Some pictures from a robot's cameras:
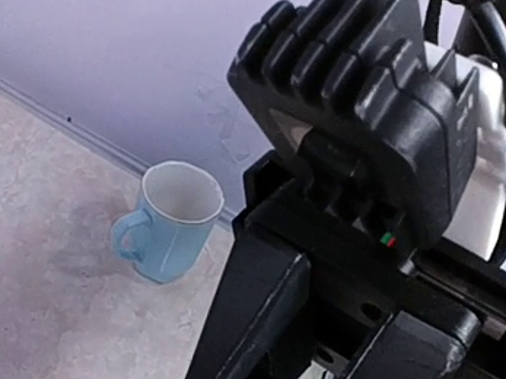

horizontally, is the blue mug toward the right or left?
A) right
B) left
B) left
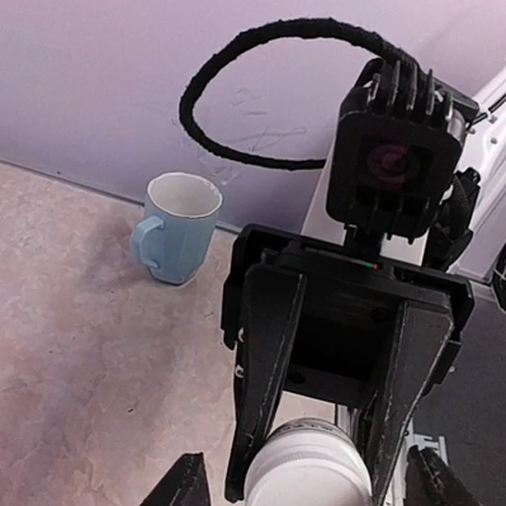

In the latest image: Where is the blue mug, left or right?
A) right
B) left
B) left
